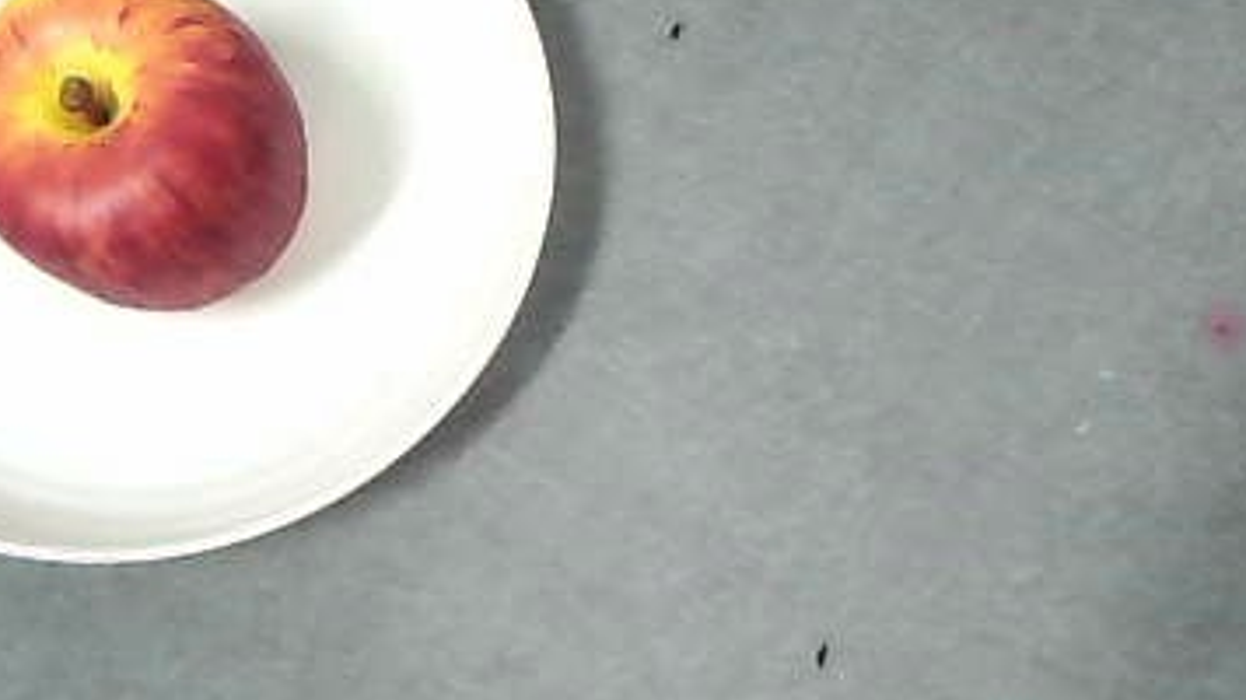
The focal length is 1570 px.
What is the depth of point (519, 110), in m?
0.384
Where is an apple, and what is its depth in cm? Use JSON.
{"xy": [127, 127], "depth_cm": 32.4}
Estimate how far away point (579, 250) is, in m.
0.395
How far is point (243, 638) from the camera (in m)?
0.374
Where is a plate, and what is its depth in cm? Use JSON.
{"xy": [15, 414], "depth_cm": 37.3}
